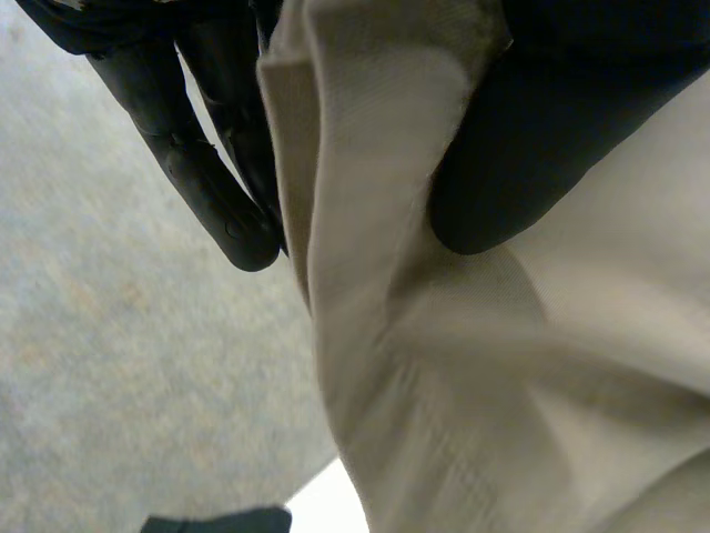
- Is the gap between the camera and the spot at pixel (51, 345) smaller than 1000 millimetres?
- yes
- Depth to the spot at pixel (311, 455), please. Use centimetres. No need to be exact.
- ~71 centimetres
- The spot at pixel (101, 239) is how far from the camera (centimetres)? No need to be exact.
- ~60 centimetres
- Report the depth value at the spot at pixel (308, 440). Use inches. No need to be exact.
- ~28 inches
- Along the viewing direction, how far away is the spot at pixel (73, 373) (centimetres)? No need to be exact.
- ~59 centimetres
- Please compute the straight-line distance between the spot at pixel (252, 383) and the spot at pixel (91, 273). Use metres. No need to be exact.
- ~0.28 metres
